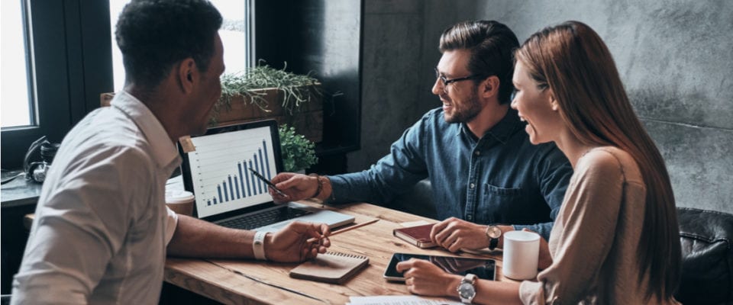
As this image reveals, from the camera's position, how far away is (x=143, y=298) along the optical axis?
124 cm

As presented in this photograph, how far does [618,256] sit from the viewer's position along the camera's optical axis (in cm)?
146

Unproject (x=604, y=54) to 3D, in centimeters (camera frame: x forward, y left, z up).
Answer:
(153, -51, 21)

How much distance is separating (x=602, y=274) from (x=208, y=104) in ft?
2.88

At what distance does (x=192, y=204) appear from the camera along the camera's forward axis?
2.03 metres

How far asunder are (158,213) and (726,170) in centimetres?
229

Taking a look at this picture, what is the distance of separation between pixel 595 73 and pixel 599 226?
0.33 metres

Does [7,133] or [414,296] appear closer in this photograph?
[414,296]

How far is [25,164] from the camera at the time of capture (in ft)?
7.43

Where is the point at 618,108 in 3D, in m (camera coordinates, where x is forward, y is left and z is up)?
(1.51, -0.54, 0.09)

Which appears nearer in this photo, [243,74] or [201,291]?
[201,291]

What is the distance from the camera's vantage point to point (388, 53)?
3434 mm

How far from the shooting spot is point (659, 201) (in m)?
1.46

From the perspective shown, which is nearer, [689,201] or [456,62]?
[456,62]

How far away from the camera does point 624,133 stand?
4.96 ft

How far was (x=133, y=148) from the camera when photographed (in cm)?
112

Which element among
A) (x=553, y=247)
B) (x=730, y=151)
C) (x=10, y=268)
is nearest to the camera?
(x=553, y=247)

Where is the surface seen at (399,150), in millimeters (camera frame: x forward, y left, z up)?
(2551, -120, 7)

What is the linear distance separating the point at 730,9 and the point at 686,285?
4.24 feet

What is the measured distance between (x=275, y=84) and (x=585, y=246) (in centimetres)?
183

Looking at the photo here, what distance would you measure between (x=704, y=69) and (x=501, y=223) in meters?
1.13

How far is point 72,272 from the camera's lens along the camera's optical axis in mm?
1009

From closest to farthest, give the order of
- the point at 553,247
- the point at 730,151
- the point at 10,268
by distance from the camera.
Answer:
the point at 553,247, the point at 10,268, the point at 730,151
